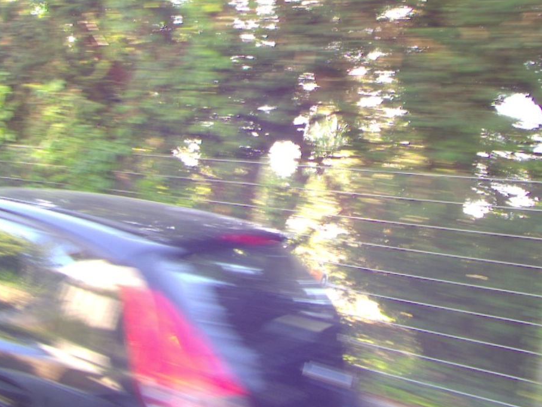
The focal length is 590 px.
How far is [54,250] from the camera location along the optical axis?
7.02 ft

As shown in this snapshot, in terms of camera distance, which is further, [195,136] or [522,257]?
[195,136]

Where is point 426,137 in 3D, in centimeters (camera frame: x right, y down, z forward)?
(126, -51, 490)

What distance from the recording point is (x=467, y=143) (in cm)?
481

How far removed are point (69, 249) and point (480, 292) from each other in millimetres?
4017

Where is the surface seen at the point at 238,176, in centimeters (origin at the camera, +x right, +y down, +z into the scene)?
(-38, -29, 662)

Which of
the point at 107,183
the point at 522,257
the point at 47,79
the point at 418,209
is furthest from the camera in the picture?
the point at 47,79

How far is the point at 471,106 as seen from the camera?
15.6ft

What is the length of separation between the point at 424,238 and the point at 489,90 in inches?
57.8

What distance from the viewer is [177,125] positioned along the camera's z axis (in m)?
6.08

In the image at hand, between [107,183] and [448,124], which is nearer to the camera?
[448,124]

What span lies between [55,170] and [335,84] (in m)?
3.49

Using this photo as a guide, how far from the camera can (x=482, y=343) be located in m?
5.36

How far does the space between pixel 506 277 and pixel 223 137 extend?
290cm

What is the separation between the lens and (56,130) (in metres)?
7.01

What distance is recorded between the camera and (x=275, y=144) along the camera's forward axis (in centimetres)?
647

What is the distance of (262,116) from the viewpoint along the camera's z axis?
6.08 metres

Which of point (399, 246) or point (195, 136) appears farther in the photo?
point (195, 136)

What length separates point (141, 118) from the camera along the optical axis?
6.42m

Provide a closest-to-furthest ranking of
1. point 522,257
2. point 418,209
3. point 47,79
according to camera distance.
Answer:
point 522,257 < point 418,209 < point 47,79

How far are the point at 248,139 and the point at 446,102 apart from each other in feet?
6.18

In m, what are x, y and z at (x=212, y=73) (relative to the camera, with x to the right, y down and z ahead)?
(-0.58, -1.21, 5.76)

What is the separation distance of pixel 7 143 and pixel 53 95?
0.93 metres
